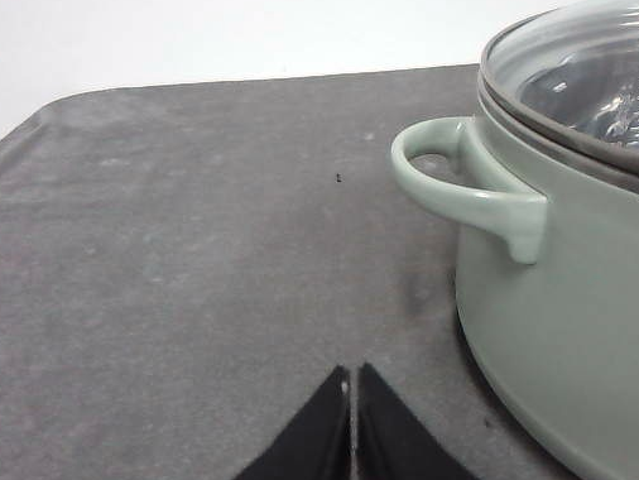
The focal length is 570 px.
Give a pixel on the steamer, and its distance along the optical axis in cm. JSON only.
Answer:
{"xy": [610, 307], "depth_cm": 16.6}

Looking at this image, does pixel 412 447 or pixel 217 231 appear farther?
pixel 217 231

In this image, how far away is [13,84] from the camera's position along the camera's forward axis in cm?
73.7

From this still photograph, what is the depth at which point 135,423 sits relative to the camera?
0.919ft

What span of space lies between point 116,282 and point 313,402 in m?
0.302

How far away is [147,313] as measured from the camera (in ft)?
1.150

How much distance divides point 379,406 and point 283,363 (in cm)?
20.3

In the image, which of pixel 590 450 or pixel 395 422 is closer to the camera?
pixel 395 422

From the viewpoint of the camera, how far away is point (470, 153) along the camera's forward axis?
0.212 meters

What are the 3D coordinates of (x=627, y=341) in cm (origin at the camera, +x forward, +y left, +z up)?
(16.6, -9.2, -3.0)

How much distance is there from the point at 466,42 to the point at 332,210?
385mm

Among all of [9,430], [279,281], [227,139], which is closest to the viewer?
[9,430]

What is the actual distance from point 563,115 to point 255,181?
0.898 feet

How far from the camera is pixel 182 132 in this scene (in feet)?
1.997

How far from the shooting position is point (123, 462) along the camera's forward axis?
0.860 ft

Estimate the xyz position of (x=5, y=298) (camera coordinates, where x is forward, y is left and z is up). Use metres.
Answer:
(0.378, 0.196, -0.037)

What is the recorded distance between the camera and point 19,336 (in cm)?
34.5

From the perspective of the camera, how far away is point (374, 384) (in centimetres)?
11.7
